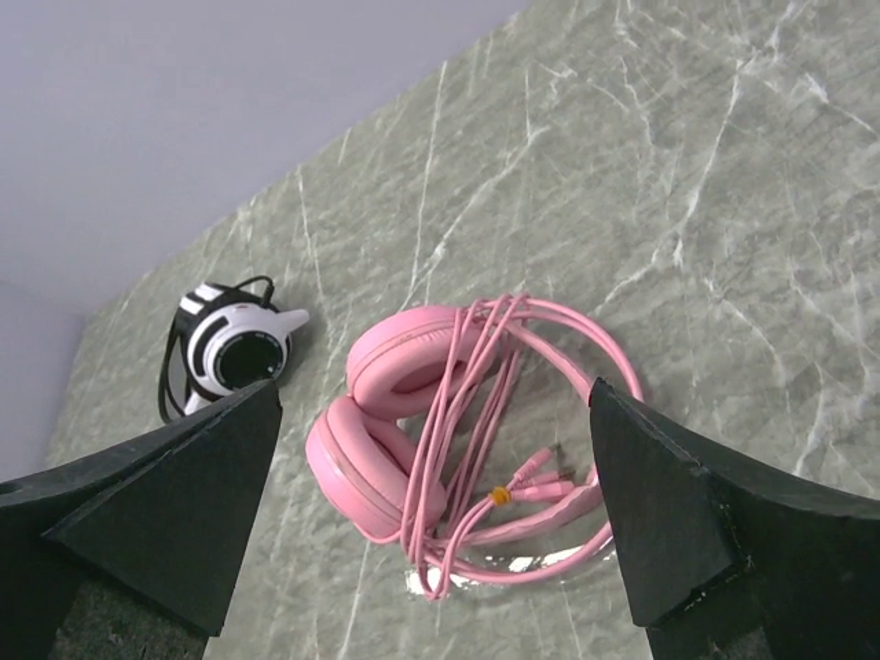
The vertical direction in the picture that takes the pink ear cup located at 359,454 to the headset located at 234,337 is up.
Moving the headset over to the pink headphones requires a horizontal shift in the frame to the right.
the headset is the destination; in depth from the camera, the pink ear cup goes farther
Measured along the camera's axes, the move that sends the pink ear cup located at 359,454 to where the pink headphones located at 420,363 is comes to 0.038 meters right, 0.058 meters up and 0.007 meters forward.
